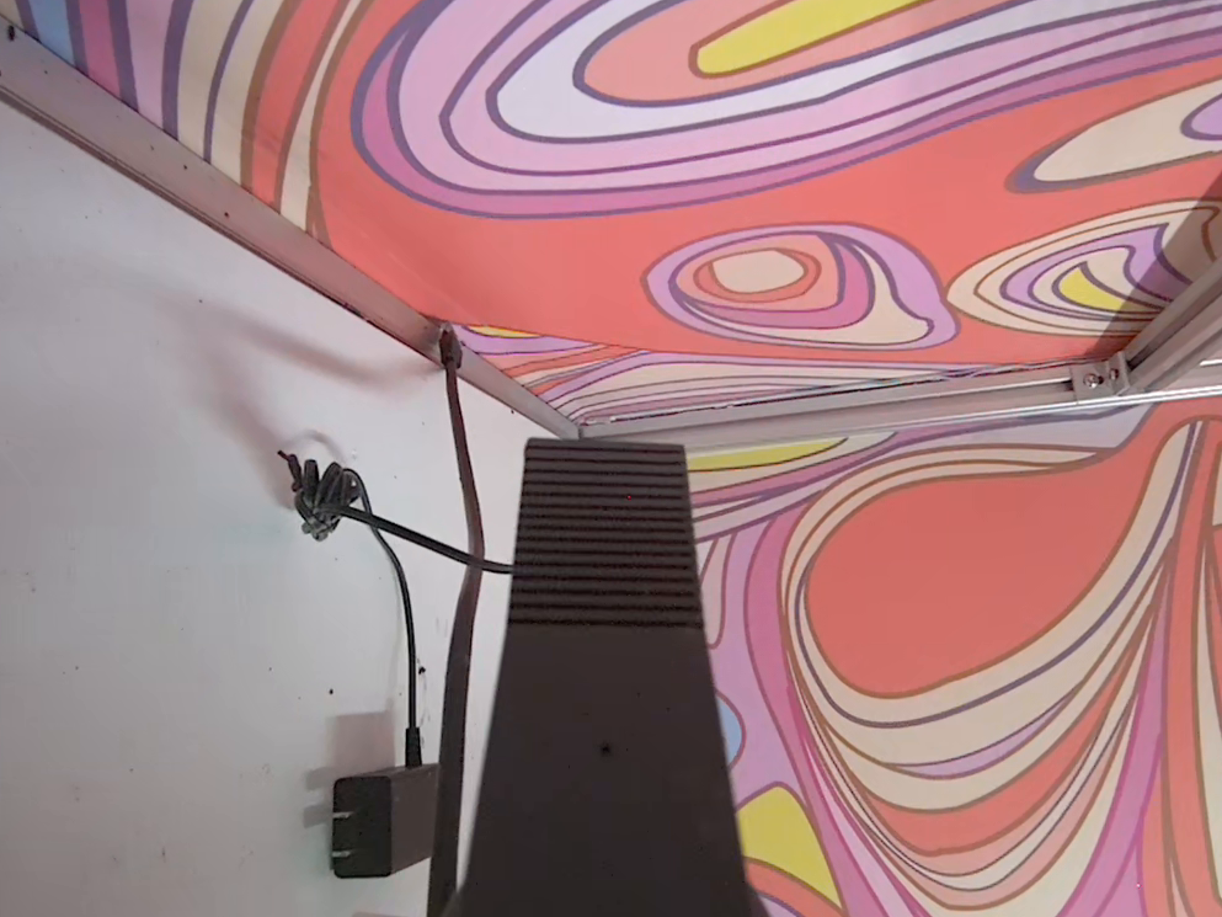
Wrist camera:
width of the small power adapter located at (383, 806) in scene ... 45 millimetres.
